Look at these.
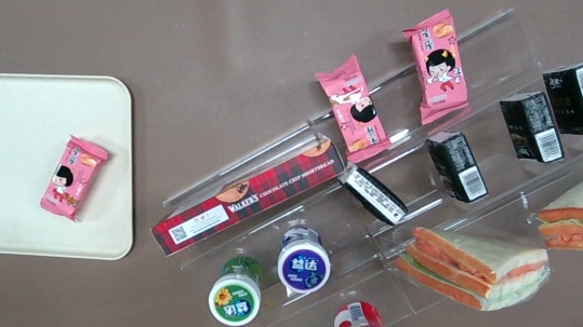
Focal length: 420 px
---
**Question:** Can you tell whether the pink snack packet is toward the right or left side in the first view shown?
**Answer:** left

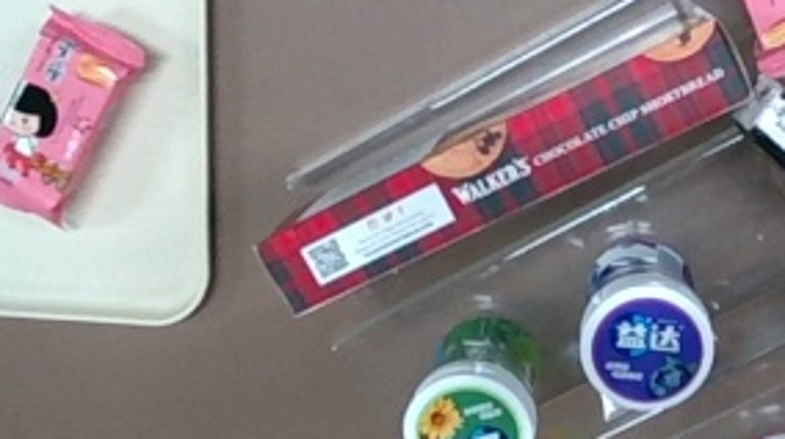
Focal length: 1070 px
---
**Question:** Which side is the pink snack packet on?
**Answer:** left

